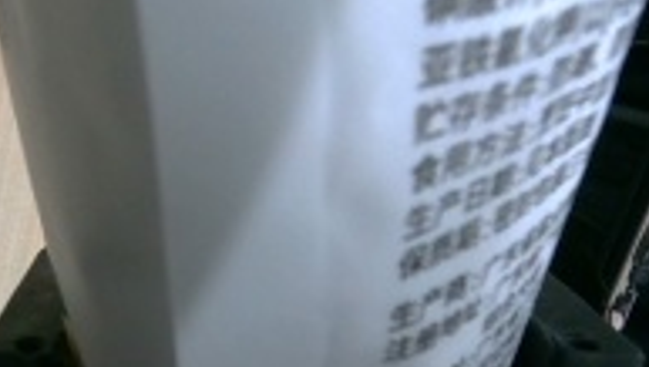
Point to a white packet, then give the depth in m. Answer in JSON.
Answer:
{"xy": [307, 173], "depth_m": 0.049}

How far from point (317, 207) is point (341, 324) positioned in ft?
0.04

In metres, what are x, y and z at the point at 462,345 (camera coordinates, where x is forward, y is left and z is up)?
(0.067, -0.012, -0.014)

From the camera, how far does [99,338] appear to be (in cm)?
6.1

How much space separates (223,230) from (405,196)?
0.52 inches

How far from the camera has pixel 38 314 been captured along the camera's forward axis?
7.9 centimetres

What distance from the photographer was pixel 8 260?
0.22m

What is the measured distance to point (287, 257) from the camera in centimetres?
5.2

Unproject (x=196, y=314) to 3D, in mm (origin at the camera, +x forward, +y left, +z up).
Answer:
(53, 10, -10)

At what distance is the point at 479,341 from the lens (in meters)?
0.07

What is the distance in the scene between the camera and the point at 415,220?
0.06 metres

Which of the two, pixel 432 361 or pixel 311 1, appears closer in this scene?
pixel 311 1

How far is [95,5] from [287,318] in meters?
0.03

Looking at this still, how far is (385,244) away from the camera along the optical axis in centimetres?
5.5

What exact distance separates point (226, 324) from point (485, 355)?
2.9cm

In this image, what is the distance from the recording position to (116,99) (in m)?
0.05
